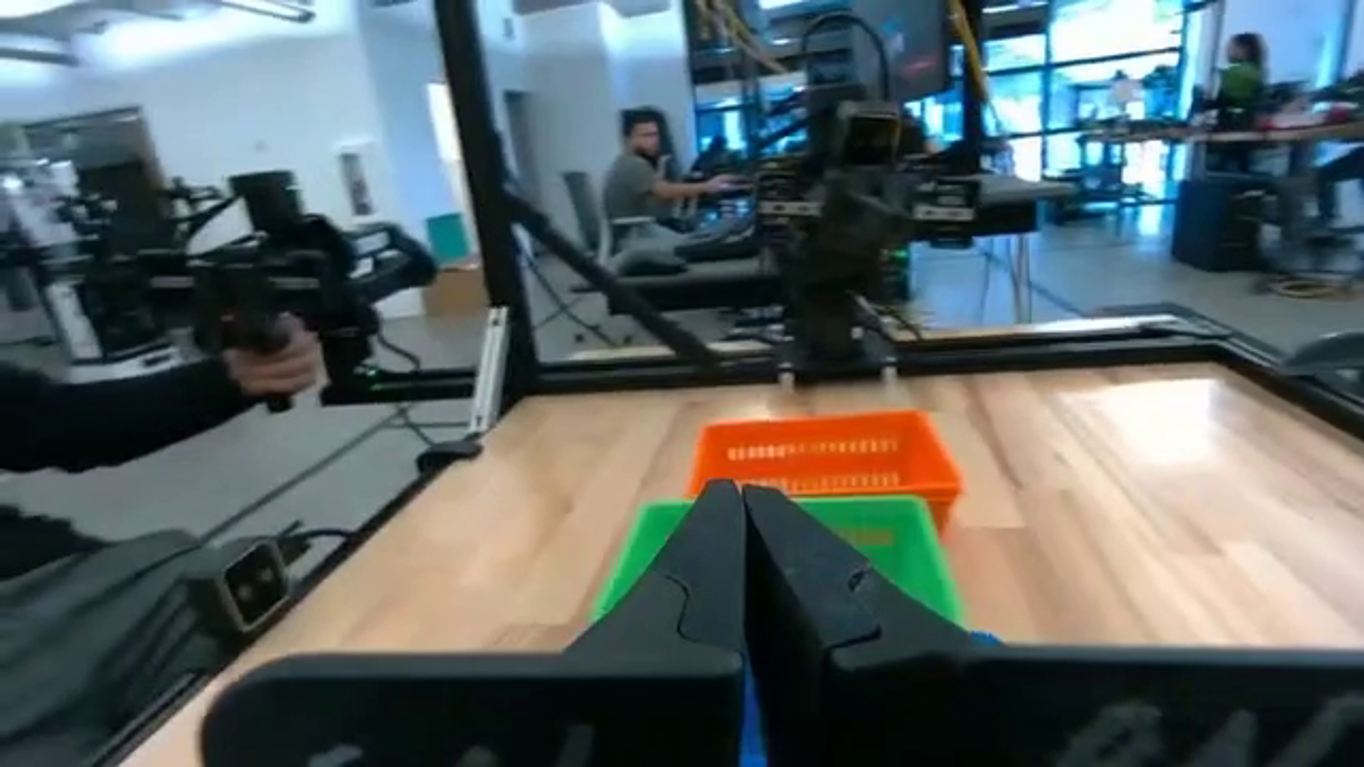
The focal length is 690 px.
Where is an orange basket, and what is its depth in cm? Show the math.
Position in the image: (874, 454)
Endpoints: (702, 438), (960, 476)
Size in pixels = √((960 - 702)² + (476 - 438)²) = 261 px
Actual size ≈ 17.8 cm
Depth = focal length × actual size / size in pixels = 690 × 17.8 / 261 = 47.1 cm
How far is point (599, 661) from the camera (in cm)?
3.6
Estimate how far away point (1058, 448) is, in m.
0.539
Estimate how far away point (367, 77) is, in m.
5.006
